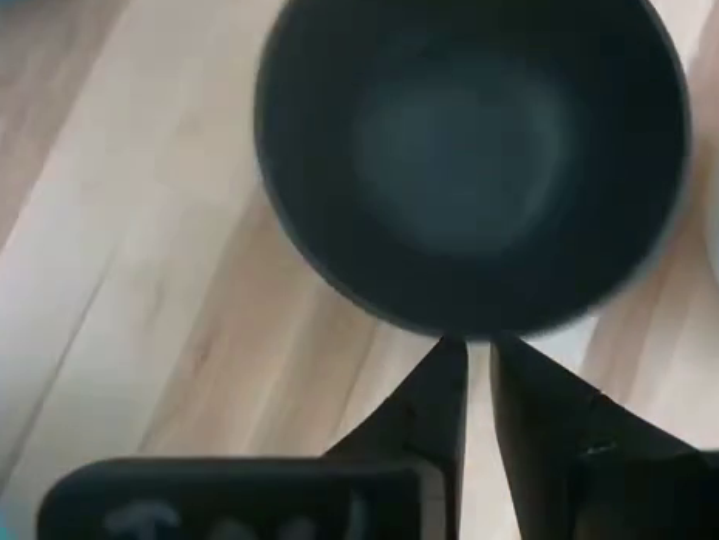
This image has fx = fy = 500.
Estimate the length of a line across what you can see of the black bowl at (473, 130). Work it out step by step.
Actual span ~ 14.2 cm
Edge pixels: (262, 160), (685, 160)
Span in pixels = 685 - 262 = 423 px
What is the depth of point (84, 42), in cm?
22.3
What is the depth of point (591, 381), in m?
0.244
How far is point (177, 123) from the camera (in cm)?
22.6
